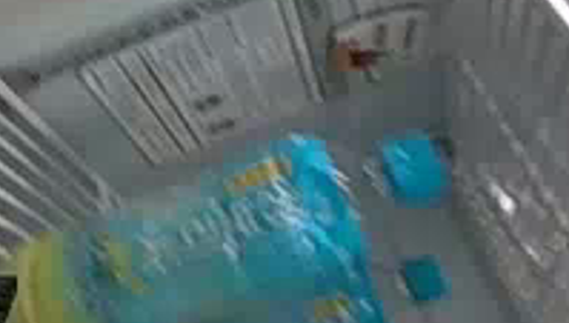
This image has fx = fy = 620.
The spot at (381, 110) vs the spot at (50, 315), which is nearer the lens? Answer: the spot at (50, 315)
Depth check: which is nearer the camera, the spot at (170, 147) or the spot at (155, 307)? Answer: the spot at (155, 307)
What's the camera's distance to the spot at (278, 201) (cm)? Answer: approx. 26.8 cm
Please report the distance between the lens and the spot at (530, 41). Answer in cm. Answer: approx. 30.7 cm
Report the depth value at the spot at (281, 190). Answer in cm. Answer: approx. 26.9 cm
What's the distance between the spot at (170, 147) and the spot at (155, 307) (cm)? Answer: approx. 21.1 cm
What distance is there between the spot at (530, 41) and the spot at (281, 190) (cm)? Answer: approx. 14.6 cm
